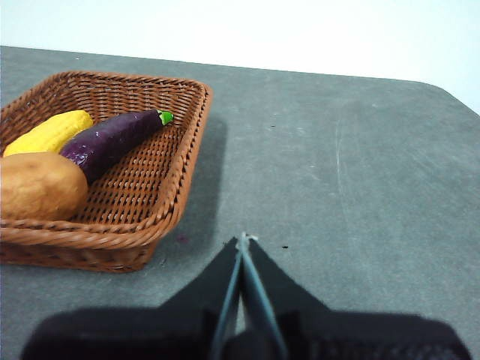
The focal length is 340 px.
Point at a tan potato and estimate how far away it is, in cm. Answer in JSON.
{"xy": [43, 187], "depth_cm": 24.1}
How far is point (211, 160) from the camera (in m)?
0.404
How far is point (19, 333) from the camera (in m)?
0.212
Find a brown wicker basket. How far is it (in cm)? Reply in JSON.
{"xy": [136, 204], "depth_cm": 30.8}
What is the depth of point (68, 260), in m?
0.235
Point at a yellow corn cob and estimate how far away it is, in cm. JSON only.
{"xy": [49, 136], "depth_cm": 31.2}
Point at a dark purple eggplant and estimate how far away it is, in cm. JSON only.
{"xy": [97, 148], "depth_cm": 31.1}
